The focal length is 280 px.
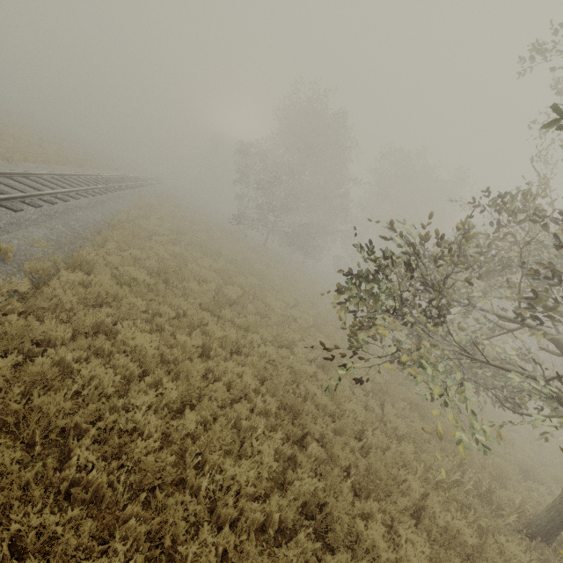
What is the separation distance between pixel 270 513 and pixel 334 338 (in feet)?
32.3

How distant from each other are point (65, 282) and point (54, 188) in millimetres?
8504

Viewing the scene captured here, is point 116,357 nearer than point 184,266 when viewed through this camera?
Yes

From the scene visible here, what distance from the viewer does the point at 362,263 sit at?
3312cm

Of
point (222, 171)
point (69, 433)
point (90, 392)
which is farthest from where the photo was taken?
point (222, 171)

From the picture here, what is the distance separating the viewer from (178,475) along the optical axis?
425cm

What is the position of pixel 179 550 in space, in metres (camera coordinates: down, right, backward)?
(2.98, -1.13, -3.12)

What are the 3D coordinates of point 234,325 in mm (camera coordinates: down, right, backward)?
(1494, -1583, -9469)

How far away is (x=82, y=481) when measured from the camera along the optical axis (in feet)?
11.3

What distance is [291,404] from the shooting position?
6.88 m

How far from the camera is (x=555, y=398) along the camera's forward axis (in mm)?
5703

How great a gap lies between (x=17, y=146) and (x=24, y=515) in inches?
950

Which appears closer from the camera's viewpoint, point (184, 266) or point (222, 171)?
point (184, 266)

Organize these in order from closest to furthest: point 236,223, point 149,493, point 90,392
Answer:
point 149,493, point 90,392, point 236,223

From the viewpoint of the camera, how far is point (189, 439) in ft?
15.5

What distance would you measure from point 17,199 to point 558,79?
1786 cm

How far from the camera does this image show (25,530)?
288 centimetres

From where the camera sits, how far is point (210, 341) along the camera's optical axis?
25.1 ft

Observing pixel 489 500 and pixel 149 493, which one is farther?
pixel 489 500
